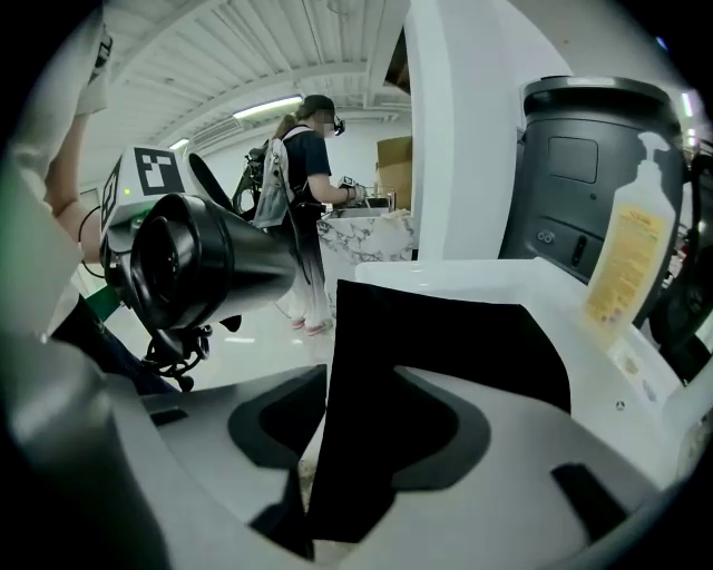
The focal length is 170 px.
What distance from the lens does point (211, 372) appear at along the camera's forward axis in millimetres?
1142

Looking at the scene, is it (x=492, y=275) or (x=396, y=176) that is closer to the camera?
(x=492, y=275)

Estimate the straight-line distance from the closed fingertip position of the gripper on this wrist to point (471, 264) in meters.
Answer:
0.317

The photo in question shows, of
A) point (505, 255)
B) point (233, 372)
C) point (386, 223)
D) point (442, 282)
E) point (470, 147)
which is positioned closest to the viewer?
point (442, 282)

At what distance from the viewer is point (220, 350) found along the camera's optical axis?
128.8cm

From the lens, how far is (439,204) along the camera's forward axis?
19.12 inches

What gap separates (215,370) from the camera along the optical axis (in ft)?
3.801

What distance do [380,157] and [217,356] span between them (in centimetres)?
237.1

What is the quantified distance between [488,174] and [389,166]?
1268 millimetres

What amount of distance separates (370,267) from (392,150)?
1484 mm

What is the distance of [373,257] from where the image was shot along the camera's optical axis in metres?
0.847

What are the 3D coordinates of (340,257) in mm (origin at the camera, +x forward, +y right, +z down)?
(846, -95, -136)

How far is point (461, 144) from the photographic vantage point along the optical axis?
33.7 cm

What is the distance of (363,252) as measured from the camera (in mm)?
831

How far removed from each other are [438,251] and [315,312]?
1.018 m

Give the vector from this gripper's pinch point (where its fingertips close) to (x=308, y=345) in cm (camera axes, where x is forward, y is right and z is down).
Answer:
(117.7, -40.5, 44.2)

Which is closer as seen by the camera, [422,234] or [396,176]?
[422,234]

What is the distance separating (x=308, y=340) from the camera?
131.7cm

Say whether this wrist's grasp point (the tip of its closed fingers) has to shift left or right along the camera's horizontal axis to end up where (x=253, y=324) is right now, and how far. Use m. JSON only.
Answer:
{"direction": "left", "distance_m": 1.022}

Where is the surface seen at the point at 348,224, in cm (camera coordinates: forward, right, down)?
(75.7, -5.1, -28.0)

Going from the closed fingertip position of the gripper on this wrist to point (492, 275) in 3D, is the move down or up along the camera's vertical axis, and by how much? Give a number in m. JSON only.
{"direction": "up", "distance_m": 0.070}

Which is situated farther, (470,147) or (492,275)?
(470,147)

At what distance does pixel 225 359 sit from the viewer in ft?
4.039

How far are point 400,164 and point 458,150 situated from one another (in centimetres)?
123.8

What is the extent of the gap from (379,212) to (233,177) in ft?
12.453

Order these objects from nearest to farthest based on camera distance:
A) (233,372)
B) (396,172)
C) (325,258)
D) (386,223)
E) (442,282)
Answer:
(442,282) → (386,223) → (325,258) → (233,372) → (396,172)

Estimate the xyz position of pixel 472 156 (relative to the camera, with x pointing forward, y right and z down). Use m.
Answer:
(0.351, 0.319, -0.360)
